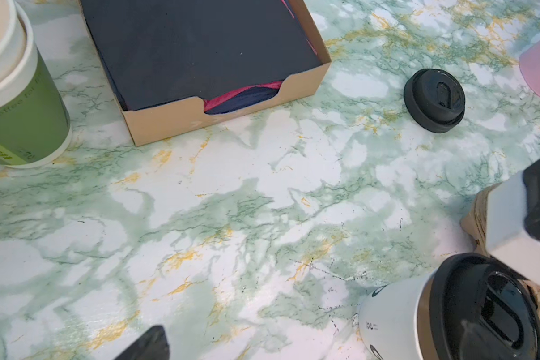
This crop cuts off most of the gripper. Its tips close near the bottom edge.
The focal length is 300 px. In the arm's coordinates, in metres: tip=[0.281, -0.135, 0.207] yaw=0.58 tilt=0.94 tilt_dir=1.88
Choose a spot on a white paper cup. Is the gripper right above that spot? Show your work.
White paper cup: pixel (394, 309)
Where the gripper would land: (232, 326)
Offset right in the picture: about 0.114 m
Offset up in the picture: about 0.011 m
Picture right, in the arm's axes = (cos(yaw), sin(yaw)) = (cos(0.58), sin(0.58)) = (0.836, 0.548)
Picture up, in the arm's axes = (-sin(yaw), cos(yaw)) = (-0.548, 0.836)
Move = offset right * picture right + offset up * picture up = 0.114 * (0.836, 0.548) + 0.011 * (-0.548, 0.836) = (0.089, 0.072) m
Target = tip + move = (0.281, -0.135) + (0.089, 0.072) = (0.370, -0.063) m
Length of the move = sqrt(0.089^2 + 0.072^2) = 0.114 m
Lined up (within 0.02 m)? 0.114 >= 0.02, so no
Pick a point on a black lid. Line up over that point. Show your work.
Black lid: pixel (433, 92)
Where the gripper would land: (232, 326)
Offset right in the picture: about 0.236 m
Offset up in the picture: about 0.265 m
Picture right, in the arm's axes = (cos(yaw), sin(yaw)) = (cos(0.58), sin(0.58)) = (0.836, 0.548)
Picture up, in the arm's axes = (-sin(yaw), cos(yaw)) = (-0.548, 0.836)
Move = offset right * picture right + offset up * picture up = 0.236 * (0.836, 0.548) + 0.265 * (-0.548, 0.836) = (0.052, 0.351) m
Target = tip + move = (0.281, -0.135) + (0.052, 0.351) = (0.333, 0.216) m
Length of the move = sqrt(0.052^2 + 0.351^2) = 0.355 m
Lined up already (within 0.02 m)? 0.355 >= 0.02, so no
